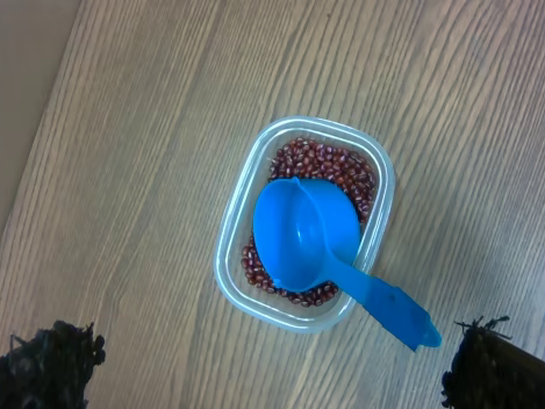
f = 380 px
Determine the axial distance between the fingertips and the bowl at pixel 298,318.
0.155 meters.
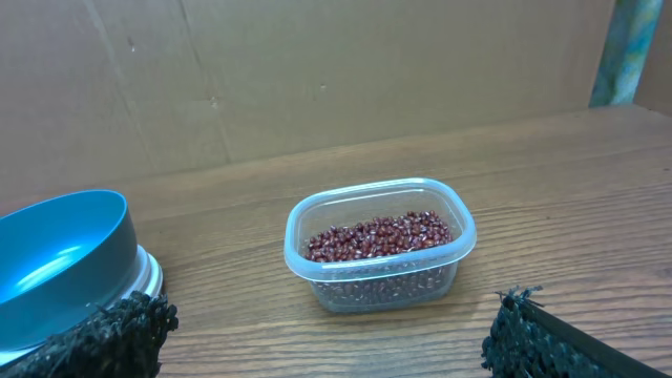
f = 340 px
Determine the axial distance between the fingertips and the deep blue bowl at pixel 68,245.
0.237 meters.
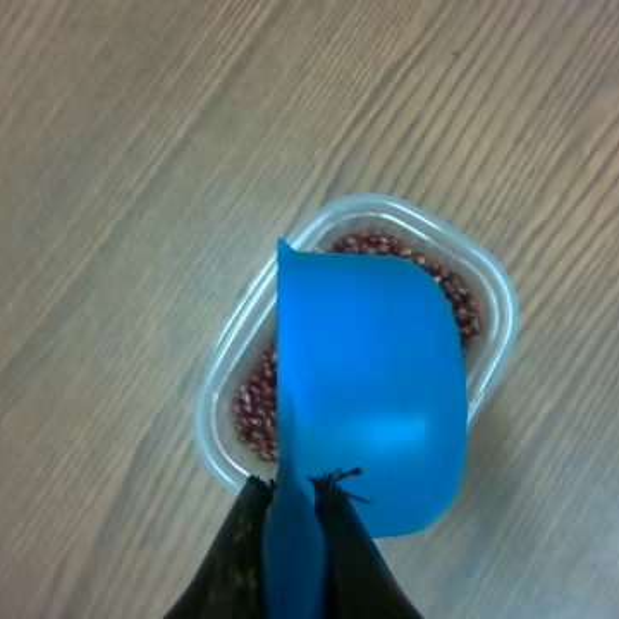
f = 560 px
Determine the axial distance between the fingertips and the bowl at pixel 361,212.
0.192 meters.
